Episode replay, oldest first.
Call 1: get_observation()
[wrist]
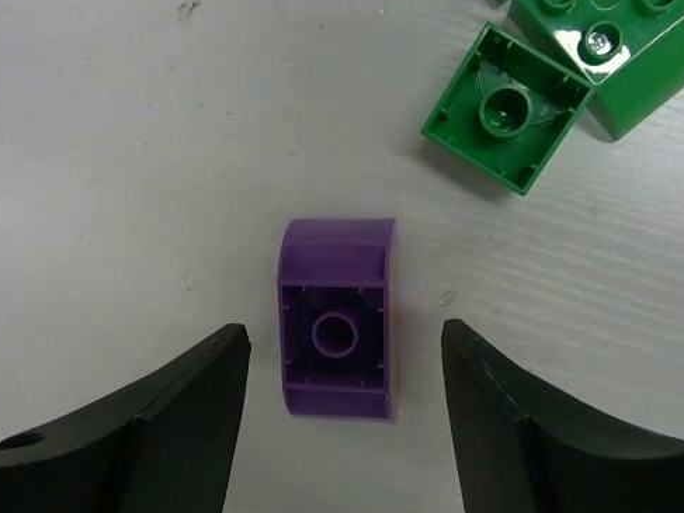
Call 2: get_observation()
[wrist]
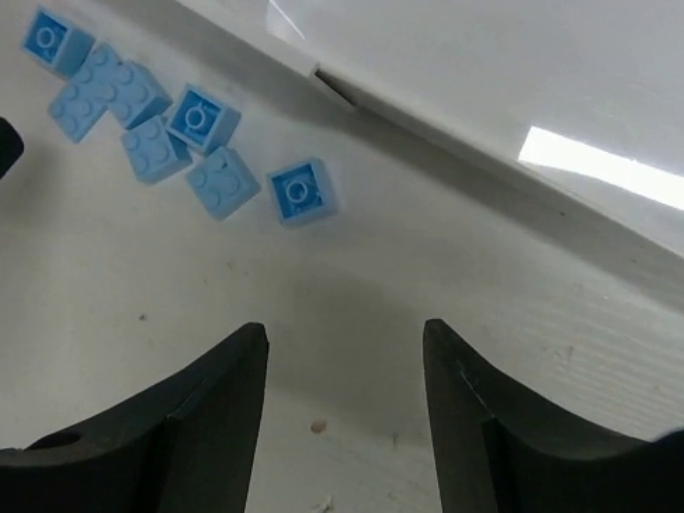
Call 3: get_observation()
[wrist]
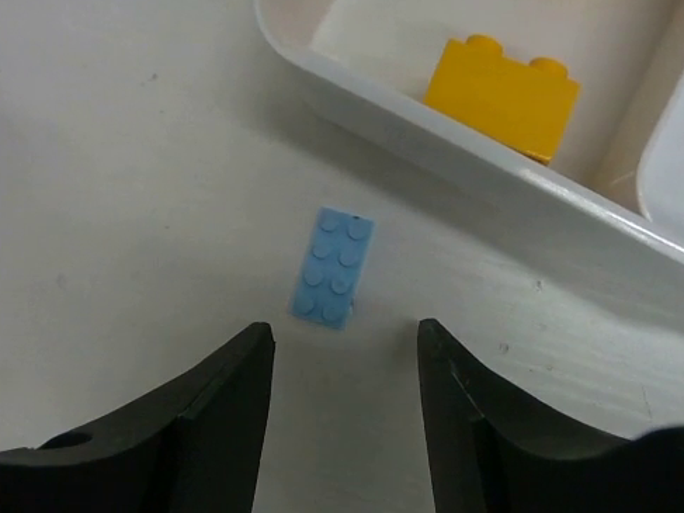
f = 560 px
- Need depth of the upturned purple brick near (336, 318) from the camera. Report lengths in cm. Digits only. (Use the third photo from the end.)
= 15.9
